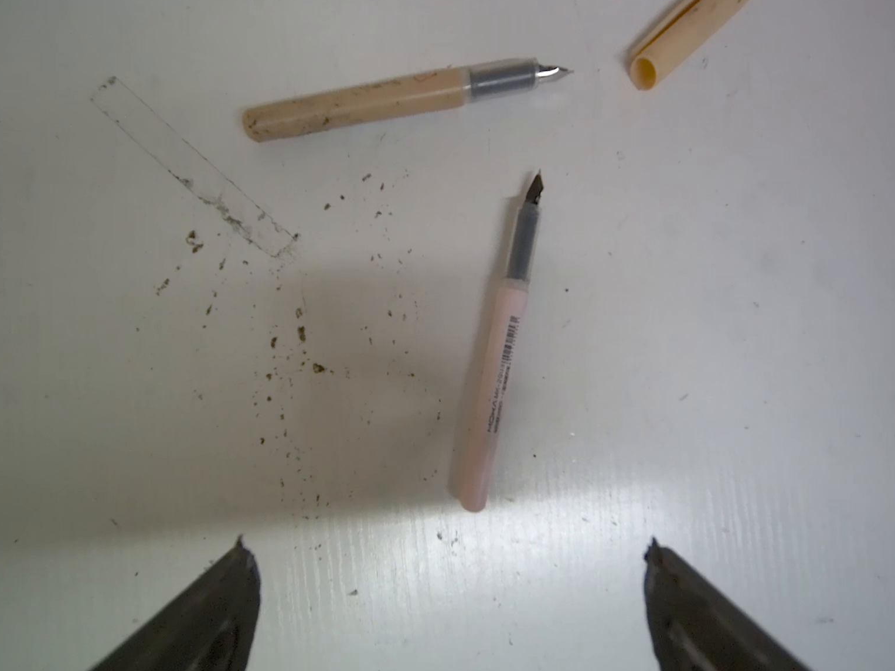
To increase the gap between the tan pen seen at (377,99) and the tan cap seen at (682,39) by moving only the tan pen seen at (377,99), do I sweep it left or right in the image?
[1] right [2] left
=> 2
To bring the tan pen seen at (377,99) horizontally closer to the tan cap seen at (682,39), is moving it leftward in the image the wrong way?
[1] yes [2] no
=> 1
